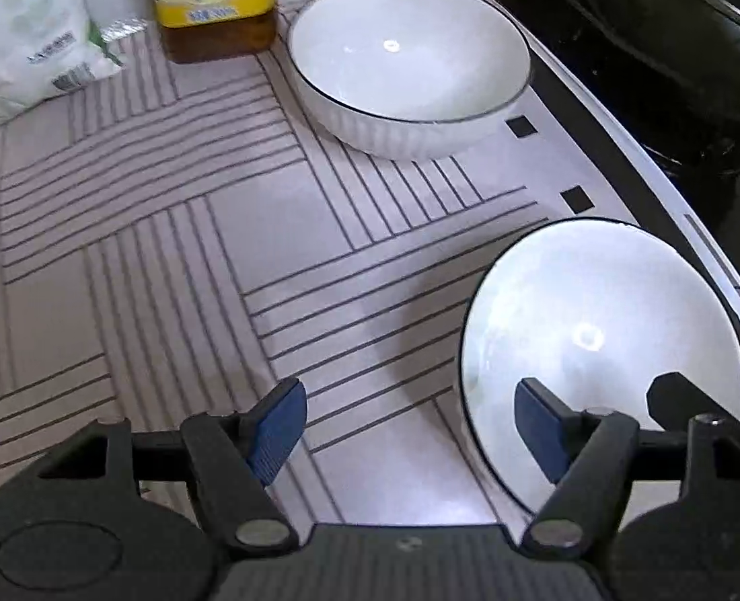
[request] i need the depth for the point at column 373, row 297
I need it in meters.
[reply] 0.225
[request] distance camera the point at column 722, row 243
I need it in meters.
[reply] 0.319
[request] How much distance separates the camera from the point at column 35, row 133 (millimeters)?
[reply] 258
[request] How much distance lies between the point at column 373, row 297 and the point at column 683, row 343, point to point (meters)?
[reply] 0.136
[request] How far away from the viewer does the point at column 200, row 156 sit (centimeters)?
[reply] 25.2
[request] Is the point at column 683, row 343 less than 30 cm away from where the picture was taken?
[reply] Yep
